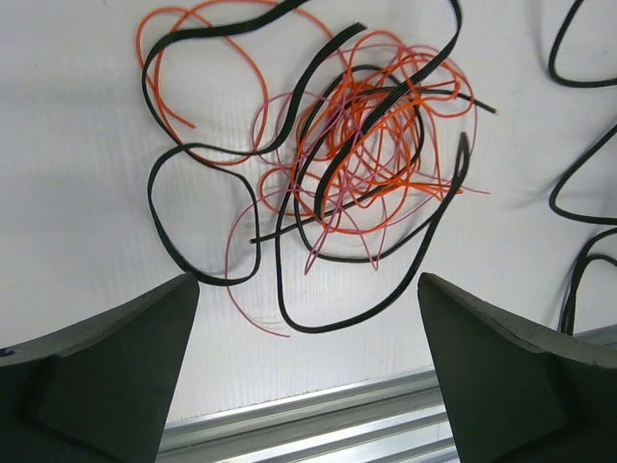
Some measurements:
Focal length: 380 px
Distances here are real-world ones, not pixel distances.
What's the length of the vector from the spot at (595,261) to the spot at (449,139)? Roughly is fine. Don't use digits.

Two hundred thirteen millimetres.

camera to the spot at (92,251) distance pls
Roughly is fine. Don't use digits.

Two hundred twenty-one millimetres.

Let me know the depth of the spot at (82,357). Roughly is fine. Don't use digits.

Seventy-six millimetres.

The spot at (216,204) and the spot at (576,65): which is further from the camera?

The spot at (576,65).

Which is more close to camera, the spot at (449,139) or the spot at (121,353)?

The spot at (121,353).

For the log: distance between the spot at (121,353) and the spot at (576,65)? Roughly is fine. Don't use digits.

Three hundred eighty-one millimetres.

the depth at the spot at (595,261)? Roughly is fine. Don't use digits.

Three hundred sixty-two millimetres.

